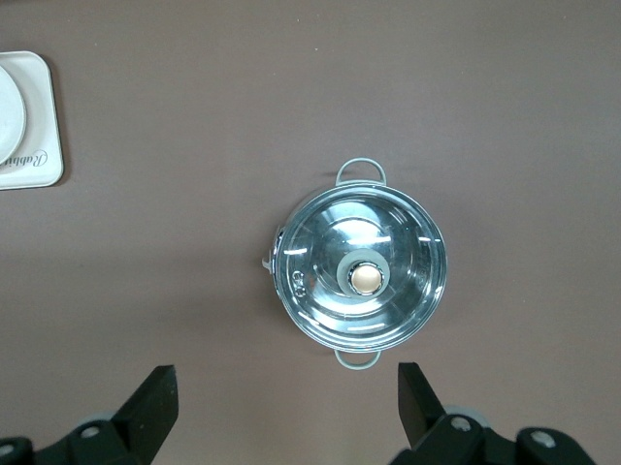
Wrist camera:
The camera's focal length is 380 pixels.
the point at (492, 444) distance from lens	4 in.
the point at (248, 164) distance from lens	25 in.
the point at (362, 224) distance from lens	24 in.
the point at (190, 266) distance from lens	26 in.
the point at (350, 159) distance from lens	25 in.
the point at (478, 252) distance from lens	26 in.
